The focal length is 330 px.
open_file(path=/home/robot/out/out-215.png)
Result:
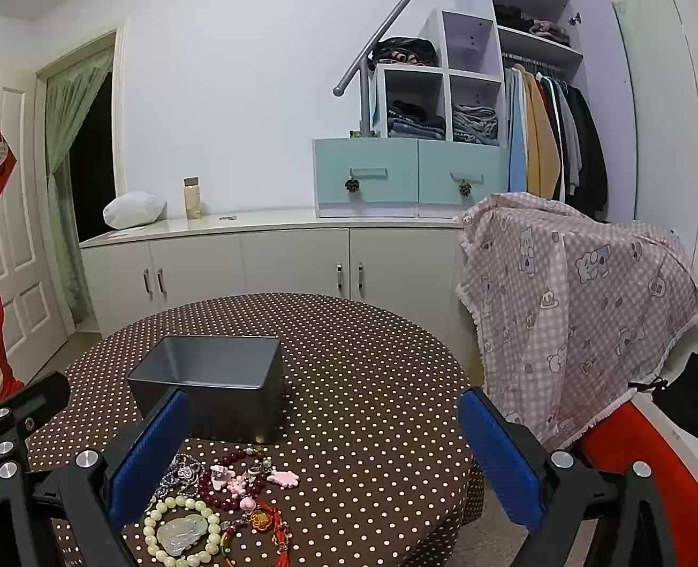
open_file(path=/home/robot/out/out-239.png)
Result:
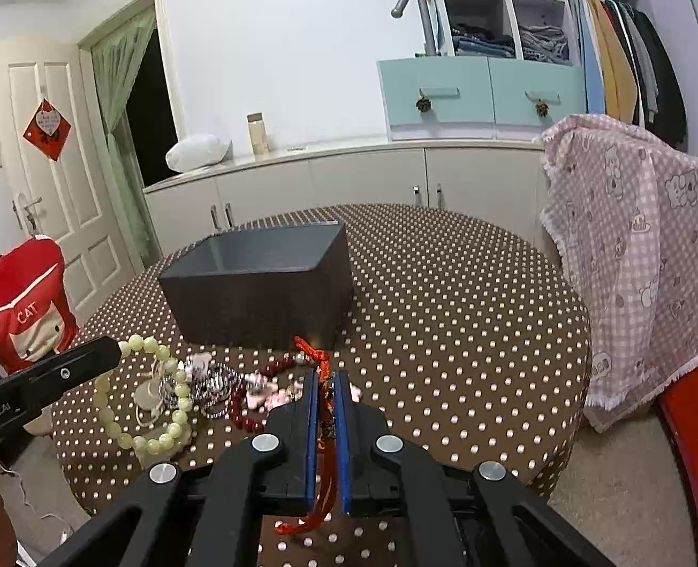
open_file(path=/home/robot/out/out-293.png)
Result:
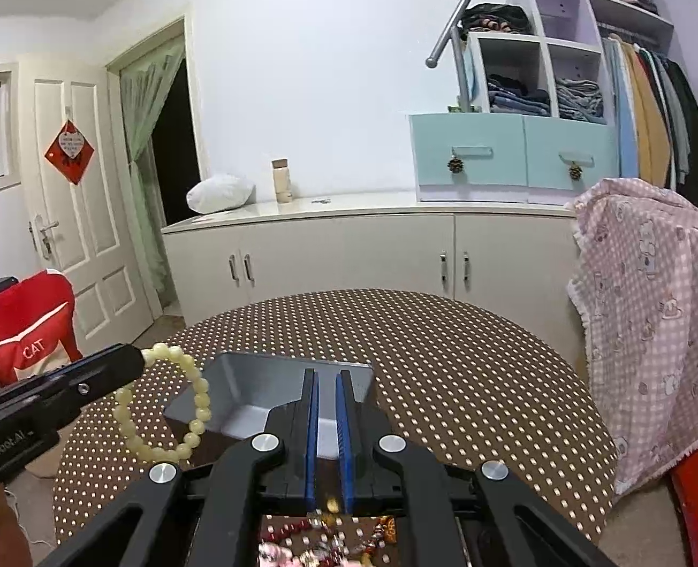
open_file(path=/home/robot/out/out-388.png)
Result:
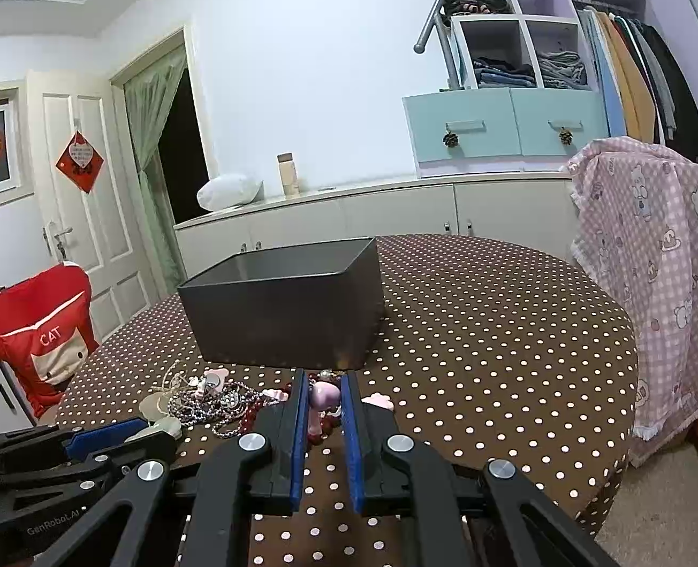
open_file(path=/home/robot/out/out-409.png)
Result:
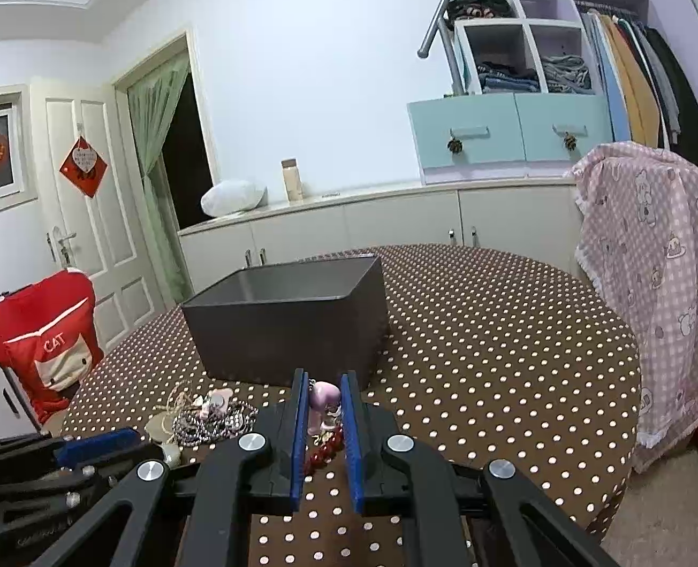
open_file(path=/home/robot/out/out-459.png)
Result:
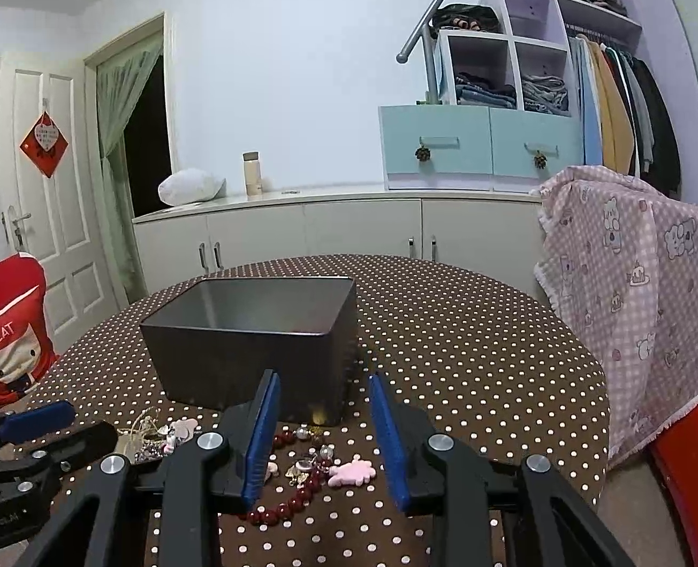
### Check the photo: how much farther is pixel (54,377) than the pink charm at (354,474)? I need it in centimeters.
7.9 cm

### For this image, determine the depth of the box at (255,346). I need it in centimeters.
18.3 cm

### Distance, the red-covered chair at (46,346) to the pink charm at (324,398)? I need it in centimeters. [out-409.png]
104.9 cm

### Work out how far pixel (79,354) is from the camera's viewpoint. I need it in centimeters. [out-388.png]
75.6 cm

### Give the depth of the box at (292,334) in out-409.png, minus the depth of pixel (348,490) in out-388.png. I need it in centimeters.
8.2 cm

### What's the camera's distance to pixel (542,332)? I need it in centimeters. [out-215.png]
69.4 cm

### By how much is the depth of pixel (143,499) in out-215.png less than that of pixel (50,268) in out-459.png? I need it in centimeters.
125.6 cm

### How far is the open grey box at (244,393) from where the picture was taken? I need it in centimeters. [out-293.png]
29.6 cm

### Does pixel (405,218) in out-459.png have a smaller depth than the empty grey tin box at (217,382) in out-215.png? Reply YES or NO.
NO

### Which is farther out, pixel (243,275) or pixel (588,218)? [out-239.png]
pixel (588,218)

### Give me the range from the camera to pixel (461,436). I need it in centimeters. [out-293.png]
24.6 cm

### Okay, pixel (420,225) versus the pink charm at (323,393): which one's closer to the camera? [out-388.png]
the pink charm at (323,393)

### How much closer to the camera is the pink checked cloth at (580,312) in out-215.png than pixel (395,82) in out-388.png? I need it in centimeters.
57.0 cm

